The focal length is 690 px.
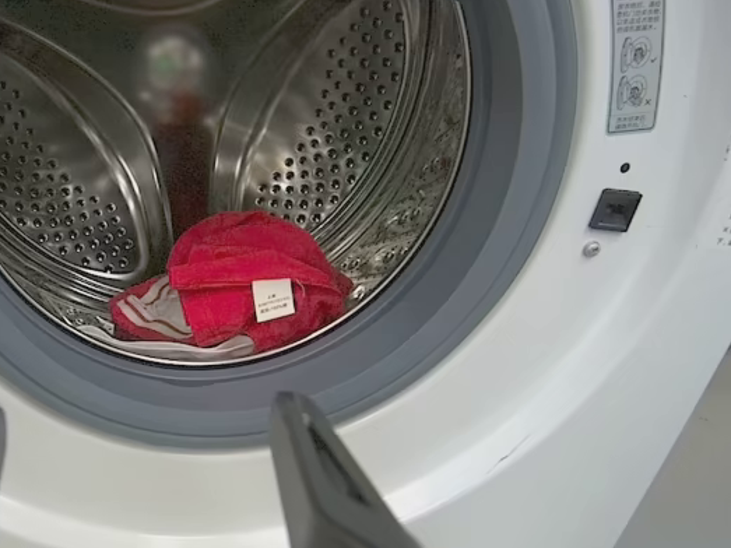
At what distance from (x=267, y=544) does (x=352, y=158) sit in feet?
1.186

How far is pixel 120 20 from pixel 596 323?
40.8cm

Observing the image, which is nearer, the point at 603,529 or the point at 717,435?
the point at 603,529

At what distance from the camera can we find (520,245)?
37.1 cm

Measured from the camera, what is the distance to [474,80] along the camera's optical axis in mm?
363

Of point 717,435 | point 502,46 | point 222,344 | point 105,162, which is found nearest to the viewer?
point 502,46

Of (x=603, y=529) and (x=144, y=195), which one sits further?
(x=144, y=195)

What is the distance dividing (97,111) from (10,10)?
10.7 cm

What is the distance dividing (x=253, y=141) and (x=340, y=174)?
85 mm

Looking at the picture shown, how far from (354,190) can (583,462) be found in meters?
0.315

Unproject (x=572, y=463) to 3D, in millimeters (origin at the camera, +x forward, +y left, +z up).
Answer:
(431, -113, -108)

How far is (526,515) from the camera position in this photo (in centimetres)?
44.1

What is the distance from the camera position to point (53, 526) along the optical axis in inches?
13.74

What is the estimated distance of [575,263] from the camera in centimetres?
38.8

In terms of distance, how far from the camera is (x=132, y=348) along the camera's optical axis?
0.406 meters

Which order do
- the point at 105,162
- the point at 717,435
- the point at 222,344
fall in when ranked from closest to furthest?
the point at 222,344
the point at 105,162
the point at 717,435

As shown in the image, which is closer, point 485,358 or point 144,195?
point 485,358

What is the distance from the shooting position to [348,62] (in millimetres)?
610

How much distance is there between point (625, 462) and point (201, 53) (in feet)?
1.404

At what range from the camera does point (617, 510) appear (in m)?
0.464

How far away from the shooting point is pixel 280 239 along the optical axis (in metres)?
0.454

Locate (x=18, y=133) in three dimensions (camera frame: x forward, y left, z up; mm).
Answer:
(514, 278, 118)

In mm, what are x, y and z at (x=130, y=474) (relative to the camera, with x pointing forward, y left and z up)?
(358, 126, -113)
